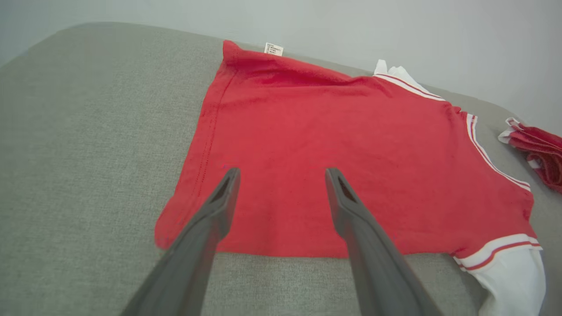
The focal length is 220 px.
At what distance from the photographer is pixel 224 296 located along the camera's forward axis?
0.508 ft

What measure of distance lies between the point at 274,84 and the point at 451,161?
25.5 cm

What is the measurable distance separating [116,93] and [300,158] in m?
0.217

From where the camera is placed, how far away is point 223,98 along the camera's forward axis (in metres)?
0.247

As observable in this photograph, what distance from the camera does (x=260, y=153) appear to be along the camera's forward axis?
0.216m

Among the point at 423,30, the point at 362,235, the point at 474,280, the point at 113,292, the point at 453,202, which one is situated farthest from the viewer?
the point at 423,30

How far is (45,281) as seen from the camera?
134 millimetres

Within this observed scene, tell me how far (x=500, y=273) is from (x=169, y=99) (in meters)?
0.384

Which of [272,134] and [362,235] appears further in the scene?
[272,134]

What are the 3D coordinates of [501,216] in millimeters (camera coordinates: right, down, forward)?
(266, 78, 245)

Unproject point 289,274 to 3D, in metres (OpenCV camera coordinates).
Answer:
(0.008, 0.098, 0.170)

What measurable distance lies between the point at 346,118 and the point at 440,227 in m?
0.157

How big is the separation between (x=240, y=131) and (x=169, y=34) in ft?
0.875

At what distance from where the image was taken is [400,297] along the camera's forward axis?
0.052 meters

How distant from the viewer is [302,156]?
22.4 cm

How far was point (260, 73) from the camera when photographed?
0.933ft

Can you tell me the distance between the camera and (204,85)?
0.273 metres

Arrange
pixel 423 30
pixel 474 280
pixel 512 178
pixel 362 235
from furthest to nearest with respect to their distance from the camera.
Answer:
pixel 423 30 → pixel 512 178 → pixel 474 280 → pixel 362 235

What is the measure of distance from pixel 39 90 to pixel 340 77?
374mm

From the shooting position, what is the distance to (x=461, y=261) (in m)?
0.194

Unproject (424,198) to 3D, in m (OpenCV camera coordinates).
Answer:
(0.159, 0.052, 0.233)

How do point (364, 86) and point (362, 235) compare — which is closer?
point (362, 235)

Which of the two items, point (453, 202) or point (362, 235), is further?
point (453, 202)
